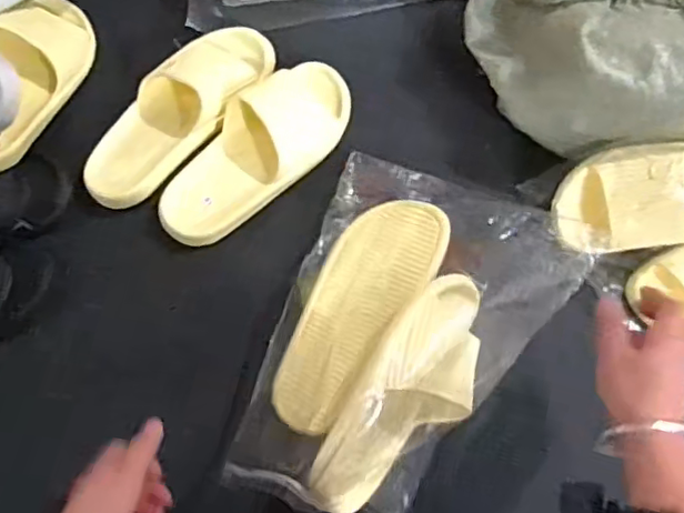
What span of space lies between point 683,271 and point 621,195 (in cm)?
10.2

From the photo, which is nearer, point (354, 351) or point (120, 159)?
point (354, 351)

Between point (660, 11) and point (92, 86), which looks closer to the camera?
point (660, 11)

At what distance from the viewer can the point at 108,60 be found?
76.9 centimetres

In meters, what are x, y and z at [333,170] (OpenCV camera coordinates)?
(-0.010, -0.098, 0.726)

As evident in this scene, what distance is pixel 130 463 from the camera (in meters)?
0.50

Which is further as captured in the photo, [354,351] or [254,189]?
[254,189]

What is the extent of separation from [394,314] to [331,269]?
0.267 feet

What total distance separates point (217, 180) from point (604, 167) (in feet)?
1.36

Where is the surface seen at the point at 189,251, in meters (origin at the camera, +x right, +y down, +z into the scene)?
(-0.168, -0.006, 0.697)

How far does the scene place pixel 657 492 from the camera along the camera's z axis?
0.44m

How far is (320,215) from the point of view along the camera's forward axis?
27.98 inches

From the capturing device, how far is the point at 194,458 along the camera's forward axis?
635 millimetres

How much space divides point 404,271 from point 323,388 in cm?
13.7

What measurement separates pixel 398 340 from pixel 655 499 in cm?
23.4

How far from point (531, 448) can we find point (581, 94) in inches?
14.21

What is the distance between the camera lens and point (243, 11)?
76.4 centimetres

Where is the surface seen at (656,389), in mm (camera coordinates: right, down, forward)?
(226, 95, 472)

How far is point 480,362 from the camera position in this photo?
640 millimetres

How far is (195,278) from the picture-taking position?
0.69m

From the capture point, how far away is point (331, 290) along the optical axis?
0.64 meters
